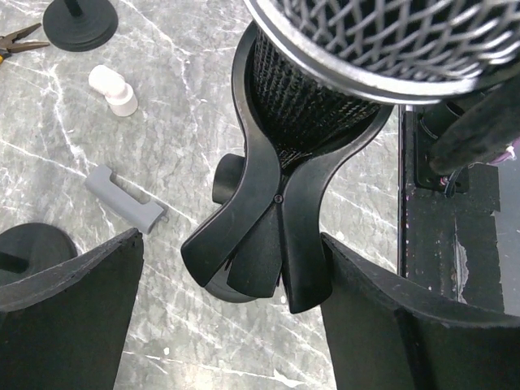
Relative to the gripper, is the black clip at x=281, y=219 on the left?
=> No.
Guess how far the black clip at x=281, y=219 is from the lens.
=> Approximately 0.127 metres.
